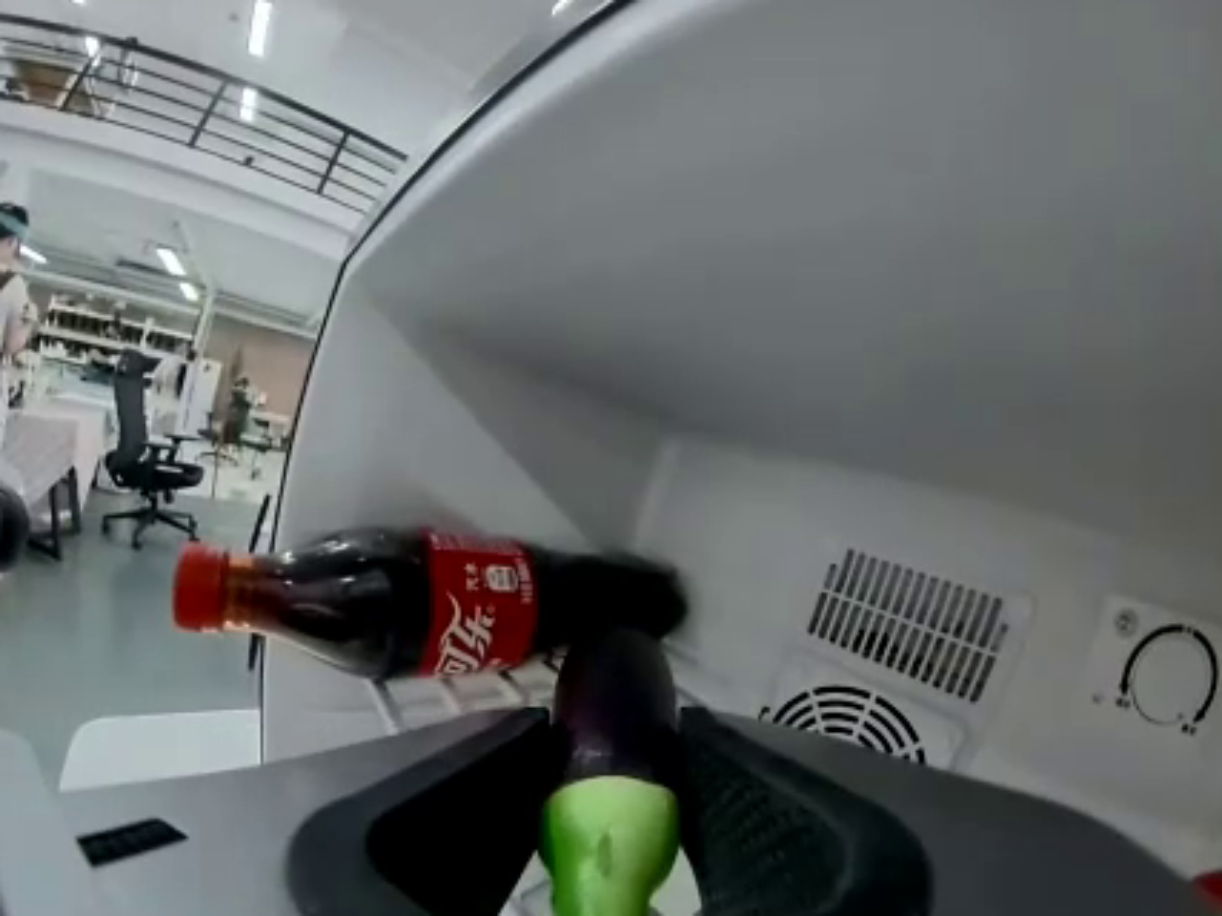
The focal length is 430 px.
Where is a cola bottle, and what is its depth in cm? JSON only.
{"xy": [413, 605], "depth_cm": 14.0}
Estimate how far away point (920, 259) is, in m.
0.049
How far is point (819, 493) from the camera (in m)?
0.208
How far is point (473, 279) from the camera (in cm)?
11.4
